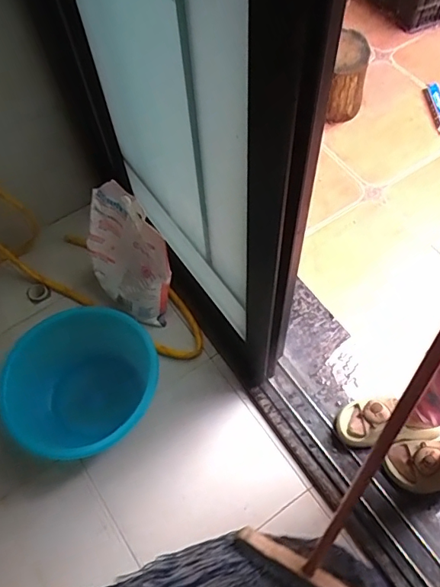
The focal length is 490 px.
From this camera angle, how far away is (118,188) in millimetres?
1185

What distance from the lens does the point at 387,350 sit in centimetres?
122.1

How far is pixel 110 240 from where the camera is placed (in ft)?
4.125

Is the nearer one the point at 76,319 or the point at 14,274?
the point at 76,319

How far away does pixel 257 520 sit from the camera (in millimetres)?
1063

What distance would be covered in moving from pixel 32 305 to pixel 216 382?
56.6cm

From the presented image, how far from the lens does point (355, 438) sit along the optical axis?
3.600 feet

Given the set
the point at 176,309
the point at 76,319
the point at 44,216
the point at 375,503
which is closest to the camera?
the point at 375,503

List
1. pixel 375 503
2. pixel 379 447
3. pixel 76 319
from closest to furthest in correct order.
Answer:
pixel 379 447
pixel 375 503
pixel 76 319

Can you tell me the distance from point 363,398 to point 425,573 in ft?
1.252

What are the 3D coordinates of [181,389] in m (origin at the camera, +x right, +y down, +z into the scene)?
(-0.095, 0.241, 1.215)

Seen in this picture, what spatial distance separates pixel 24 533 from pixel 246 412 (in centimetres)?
58.0

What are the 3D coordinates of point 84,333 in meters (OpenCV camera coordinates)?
(-0.332, 0.099, 1.197)

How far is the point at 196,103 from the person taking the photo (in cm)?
71.4

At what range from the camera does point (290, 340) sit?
125.6cm

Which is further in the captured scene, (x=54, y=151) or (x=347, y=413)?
(x=54, y=151)

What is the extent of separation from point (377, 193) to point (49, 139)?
101.0 cm

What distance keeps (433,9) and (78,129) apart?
60.12 inches

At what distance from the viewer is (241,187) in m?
0.724

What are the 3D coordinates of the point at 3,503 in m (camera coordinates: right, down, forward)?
(-0.507, 0.493, 1.132)

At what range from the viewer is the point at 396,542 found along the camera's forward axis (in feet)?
3.352

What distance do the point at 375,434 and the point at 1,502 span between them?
879mm

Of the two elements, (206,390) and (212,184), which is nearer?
(212,184)
